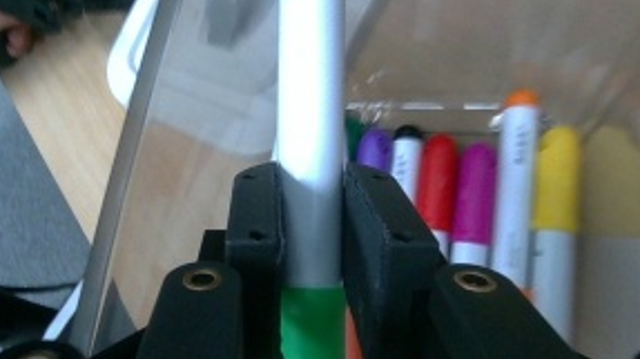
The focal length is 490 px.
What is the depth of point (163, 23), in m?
0.174
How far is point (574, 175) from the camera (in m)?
0.207
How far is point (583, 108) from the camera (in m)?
0.225
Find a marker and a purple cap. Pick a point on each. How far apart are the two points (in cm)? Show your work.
Marker: at (560, 146), depth ~ 20.9 cm
Purple cap: at (478, 163), depth ~ 22.0 cm
Offset across the image ~ 3.2 cm
Depth offset = 22.0 - 20.9 = 1.1 cm
Distance = sqrt(offset across the image**2 + depth offset**2) = sqrt(3.2**2 + 1.1**2) = 3.4 cm
